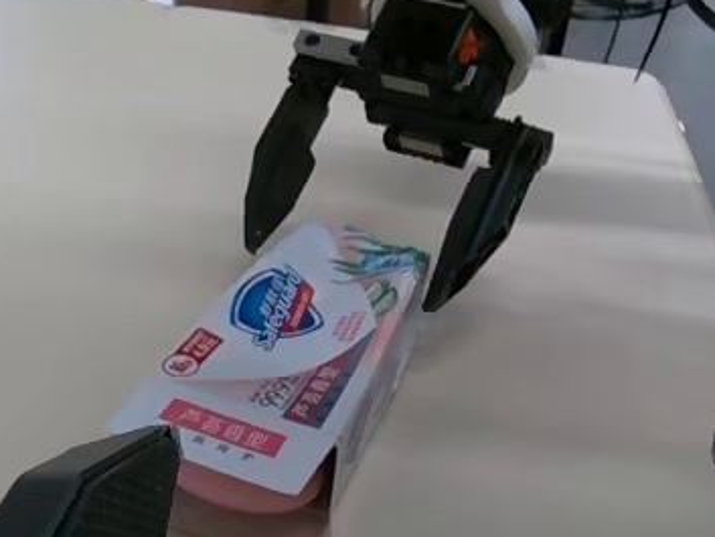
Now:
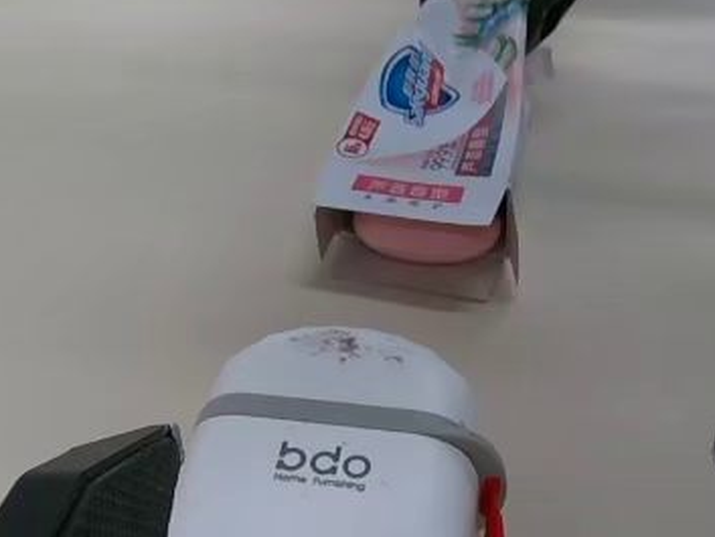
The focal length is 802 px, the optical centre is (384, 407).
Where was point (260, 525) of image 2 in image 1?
out of view
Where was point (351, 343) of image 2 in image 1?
out of view
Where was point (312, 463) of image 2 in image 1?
out of view
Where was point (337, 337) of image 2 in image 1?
out of view
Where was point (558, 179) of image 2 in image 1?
[413, 404]
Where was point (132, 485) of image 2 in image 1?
on the gripper
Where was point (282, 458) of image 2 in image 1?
out of view
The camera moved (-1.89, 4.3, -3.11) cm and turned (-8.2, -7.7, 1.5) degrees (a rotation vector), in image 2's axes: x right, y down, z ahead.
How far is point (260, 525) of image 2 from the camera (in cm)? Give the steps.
In image 1: out of view, so can't triangulate
Estimated depth ≈ 15.3 cm
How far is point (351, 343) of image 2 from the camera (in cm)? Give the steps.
In image 1: out of view, so can't triangulate
Estimated depth ≈ 18.6 cm
